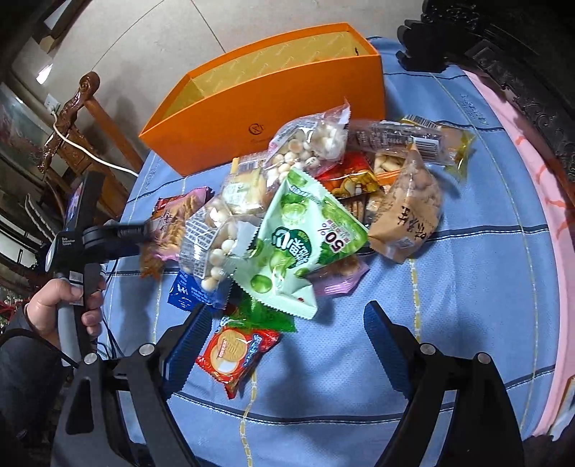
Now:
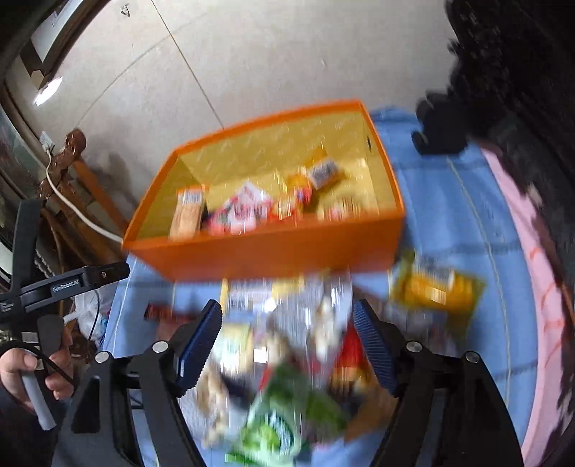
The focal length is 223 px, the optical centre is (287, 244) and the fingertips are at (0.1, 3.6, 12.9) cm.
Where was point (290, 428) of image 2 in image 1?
[305, 237]
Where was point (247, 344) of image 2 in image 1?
[258, 182]
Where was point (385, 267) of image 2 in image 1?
[377, 119]
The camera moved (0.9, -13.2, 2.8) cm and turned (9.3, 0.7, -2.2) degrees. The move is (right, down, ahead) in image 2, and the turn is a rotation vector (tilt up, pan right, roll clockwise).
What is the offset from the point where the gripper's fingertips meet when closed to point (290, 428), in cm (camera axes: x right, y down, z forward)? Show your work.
Same point in image 1: (305, 237)
Lens distortion: too large to triangulate
Depth by eye ≈ 14.0 cm
Right of the camera ≈ 0.2 cm
Down from the camera ≈ 15.5 cm
From the fingertips = (right, down, depth) - fingertips = (0.2, 15.5, 14.0) - (0.1, 3.6, 12.9) = (0.1, 11.9, 1.1) cm
Would closing now pinch that exact spot? no
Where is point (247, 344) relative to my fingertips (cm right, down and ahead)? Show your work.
Same point in image 1: (258, 182)
Lens distortion: too large to triangulate
Depth by eye ≈ 20.7 cm
Right of the camera ≈ -4.1 cm
Down from the camera ≈ 10.1 cm
From the fingertips = (right, down, depth) - fingertips = (-4.1, 10.1, 20.7) - (0.1, 3.6, 12.9) = (-4.2, 6.5, 7.8) cm
Would closing now pinch that exact spot? no
